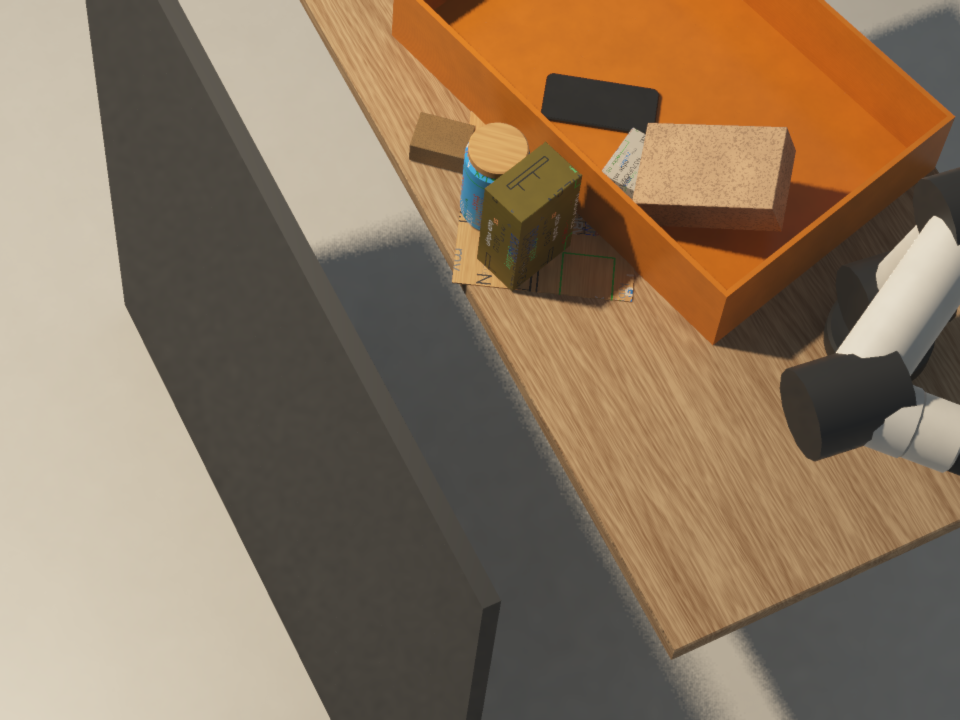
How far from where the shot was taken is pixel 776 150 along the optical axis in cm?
312.7

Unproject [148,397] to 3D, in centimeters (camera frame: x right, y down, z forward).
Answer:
(-49.5, 5.6, 384.9)

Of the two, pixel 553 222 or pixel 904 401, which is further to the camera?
pixel 553 222

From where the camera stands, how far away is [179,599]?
369.9 centimetres

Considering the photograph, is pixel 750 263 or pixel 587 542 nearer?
pixel 750 263

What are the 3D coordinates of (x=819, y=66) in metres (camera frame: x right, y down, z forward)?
(0.442, -0.382, 3.358)

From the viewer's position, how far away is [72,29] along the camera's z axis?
4.152 m

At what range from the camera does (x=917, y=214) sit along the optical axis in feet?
9.177

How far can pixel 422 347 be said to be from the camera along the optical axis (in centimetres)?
391.6

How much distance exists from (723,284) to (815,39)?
1.208ft

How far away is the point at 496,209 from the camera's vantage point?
10.052 ft

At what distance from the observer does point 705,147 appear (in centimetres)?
315.9

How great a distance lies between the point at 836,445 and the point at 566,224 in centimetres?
60.0

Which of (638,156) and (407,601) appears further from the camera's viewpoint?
(638,156)

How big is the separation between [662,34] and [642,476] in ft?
2.105

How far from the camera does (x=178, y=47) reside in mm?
2817

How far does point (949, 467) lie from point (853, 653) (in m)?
1.070

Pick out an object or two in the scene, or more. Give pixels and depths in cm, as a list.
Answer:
- box (440, 142): 323.4 cm
